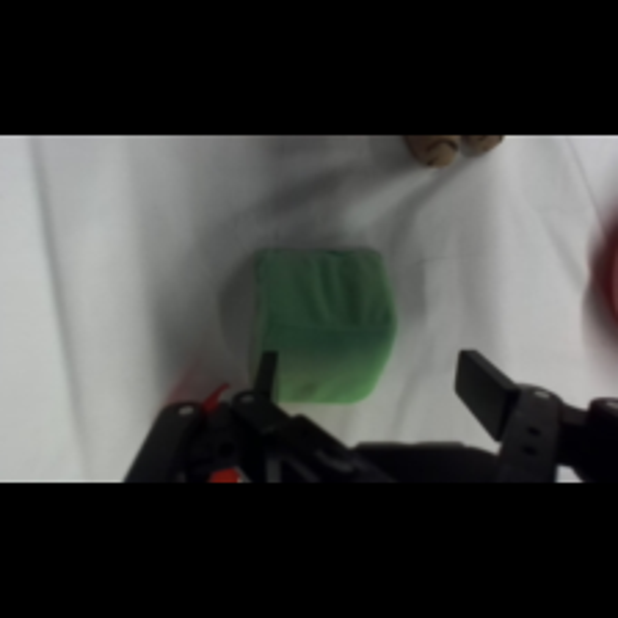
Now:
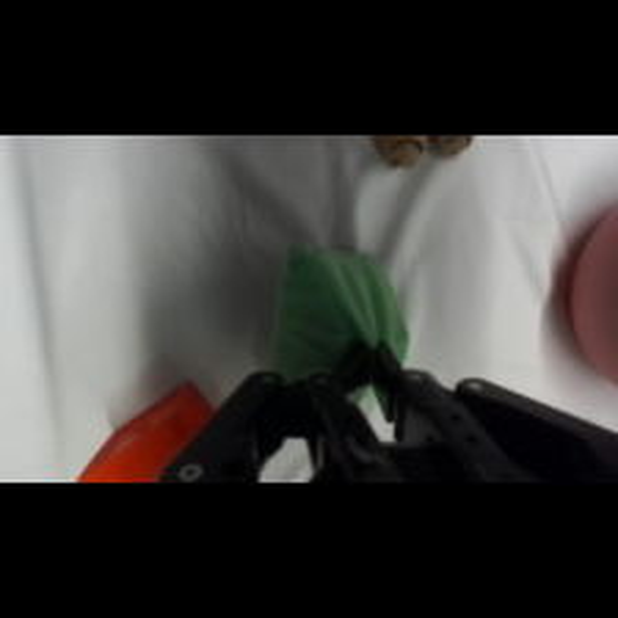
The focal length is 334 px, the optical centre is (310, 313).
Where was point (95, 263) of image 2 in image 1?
[157, 276]
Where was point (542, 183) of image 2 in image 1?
[575, 173]
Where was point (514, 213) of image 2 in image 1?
[548, 205]
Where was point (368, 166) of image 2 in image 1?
[402, 167]
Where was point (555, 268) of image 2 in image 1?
[593, 256]
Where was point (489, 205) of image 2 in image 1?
[523, 198]
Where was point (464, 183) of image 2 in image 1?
[497, 178]
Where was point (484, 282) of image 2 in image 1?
[521, 274]
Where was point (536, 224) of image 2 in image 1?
[571, 214]
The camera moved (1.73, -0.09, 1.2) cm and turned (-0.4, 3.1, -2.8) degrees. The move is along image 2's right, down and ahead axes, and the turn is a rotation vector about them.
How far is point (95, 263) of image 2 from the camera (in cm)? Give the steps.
Same point in image 1: (157, 276)
Lens distortion: small
Corrected for the turn = (157, 276) rotated by (0.4, -3.1, 2.8) degrees = (137, 265)
Parallax in x = 137 - 95 = 42 px
Pixels from centre = 137 - 310 = -173 px
Depth = (focal length * move right - pixels from centre * move ahead) / parallax = (334 * 1.73 - (-173) * 1.2) / 42 = (577.82 - (-207.6)) / 42 = 785.42 / 42 = 18.7 cm
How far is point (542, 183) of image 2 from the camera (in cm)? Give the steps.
Same point in image 1: (575, 173)
Lens distortion: small
Corrected for the turn = (575, 173) rotated by (0.4, -3.1, 2.8) degrees = (554, 188)
Parallax in x = 554 - 542 = 12 px
Pixels from centre = 554 - 310 = 244 px
Depth = (focal length * move right - pixels from centre * move ahead) / parallax = (334 * 1.73 - 244 * 1.2) / 12 = (577.82 - 292.8) / 12 = 285.02 / 12 = 23.8 cm
